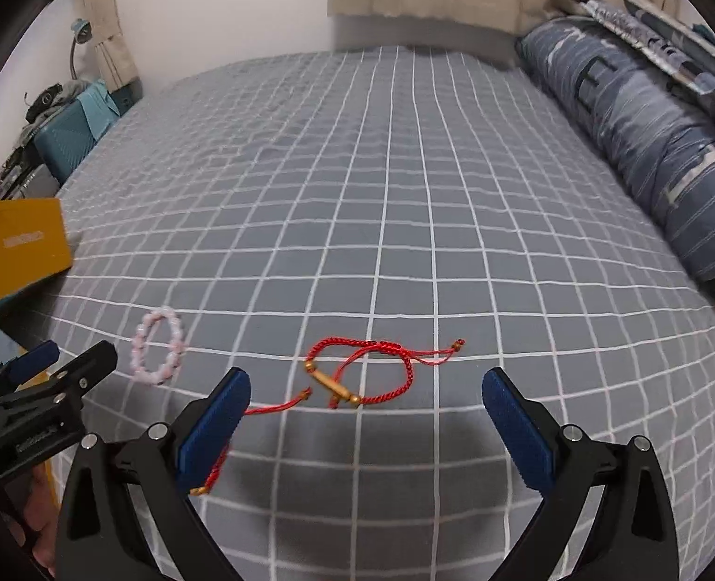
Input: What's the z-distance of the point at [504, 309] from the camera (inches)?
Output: I'd estimate 8.4 inches.
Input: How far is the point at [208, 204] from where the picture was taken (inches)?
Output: Roughly 12.9 inches from the viewpoint.
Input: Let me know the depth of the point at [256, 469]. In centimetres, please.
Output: Maybe 15.1 centimetres.
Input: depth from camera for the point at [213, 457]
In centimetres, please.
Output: 7.2 centimetres or so.
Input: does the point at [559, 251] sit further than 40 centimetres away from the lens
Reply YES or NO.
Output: NO
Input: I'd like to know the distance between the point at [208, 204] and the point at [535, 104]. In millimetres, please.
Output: That's roughly 747 millimetres.
